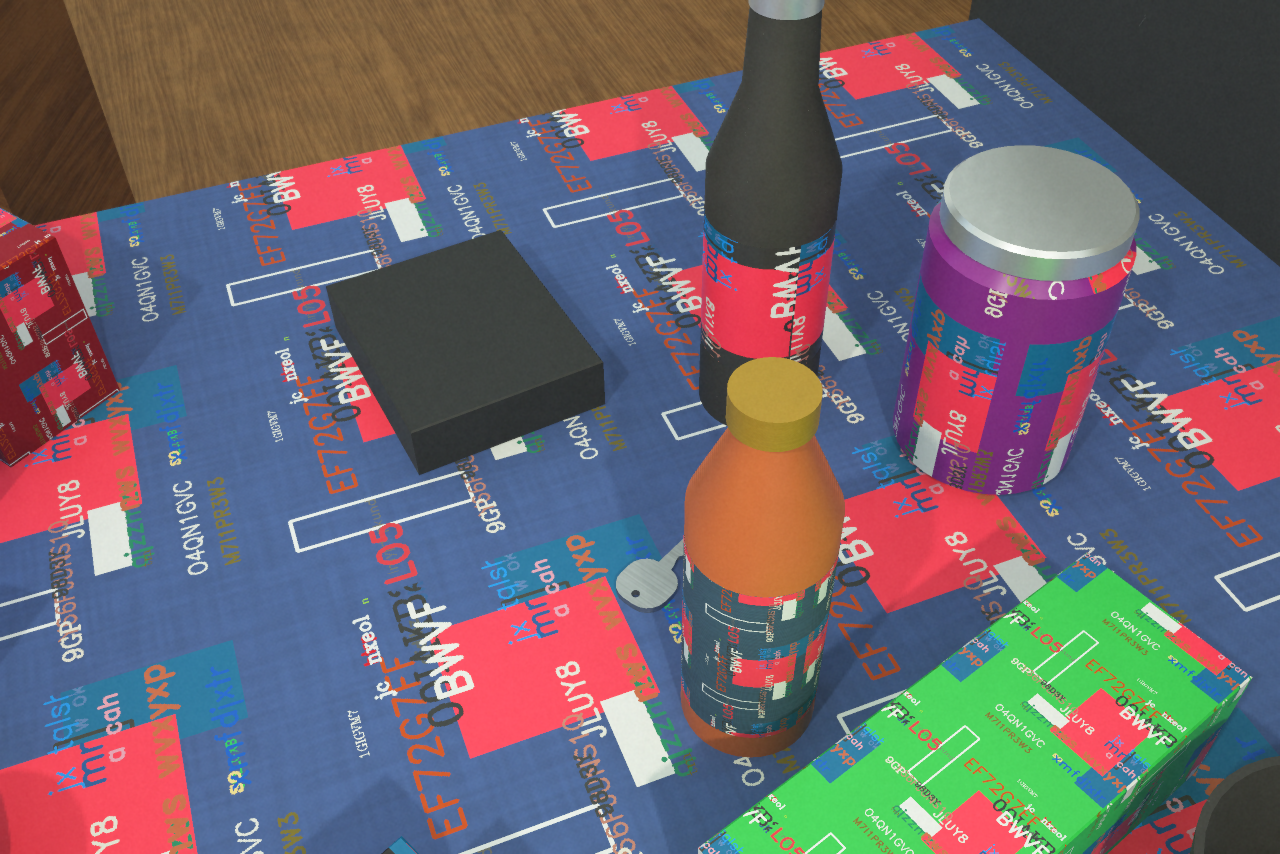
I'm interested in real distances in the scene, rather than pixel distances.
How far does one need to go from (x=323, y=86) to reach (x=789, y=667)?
7.853 feet

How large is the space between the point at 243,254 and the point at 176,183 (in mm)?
1788

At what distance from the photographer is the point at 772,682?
18.41 inches

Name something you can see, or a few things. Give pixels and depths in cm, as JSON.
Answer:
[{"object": "box", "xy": [465, 349], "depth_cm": 63.2}, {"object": "jar", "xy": [1012, 316], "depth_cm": 51.8}]

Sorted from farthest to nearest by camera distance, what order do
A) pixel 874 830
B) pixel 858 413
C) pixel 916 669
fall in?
pixel 858 413 > pixel 916 669 > pixel 874 830

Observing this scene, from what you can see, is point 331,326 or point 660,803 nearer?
point 660,803

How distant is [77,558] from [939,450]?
40.1cm

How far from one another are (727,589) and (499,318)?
264 mm

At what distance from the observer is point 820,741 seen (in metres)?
0.510

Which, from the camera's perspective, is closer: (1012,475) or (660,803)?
(660,803)

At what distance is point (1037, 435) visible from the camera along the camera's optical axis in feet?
1.859

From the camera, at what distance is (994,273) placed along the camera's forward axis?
514 mm

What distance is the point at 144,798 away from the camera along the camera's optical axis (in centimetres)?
49.6

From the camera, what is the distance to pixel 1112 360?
2.185 feet

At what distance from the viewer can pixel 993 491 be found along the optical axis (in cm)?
59.2

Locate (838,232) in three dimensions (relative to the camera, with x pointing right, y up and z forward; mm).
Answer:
(117, 115, 747)

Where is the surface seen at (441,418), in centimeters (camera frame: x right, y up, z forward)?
(-9.4, 0.4, 59.8)

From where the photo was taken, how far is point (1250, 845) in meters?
0.436
